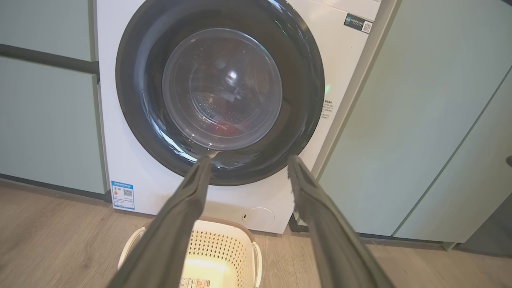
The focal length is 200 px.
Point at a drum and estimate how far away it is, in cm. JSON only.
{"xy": [208, 106], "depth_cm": 54.3}
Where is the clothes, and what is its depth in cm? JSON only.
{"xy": [226, 129], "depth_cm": 56.2}
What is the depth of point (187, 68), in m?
0.493
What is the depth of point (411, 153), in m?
0.611
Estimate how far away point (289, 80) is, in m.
0.477
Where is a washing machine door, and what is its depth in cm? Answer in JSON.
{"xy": [221, 85], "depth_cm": 51.7}
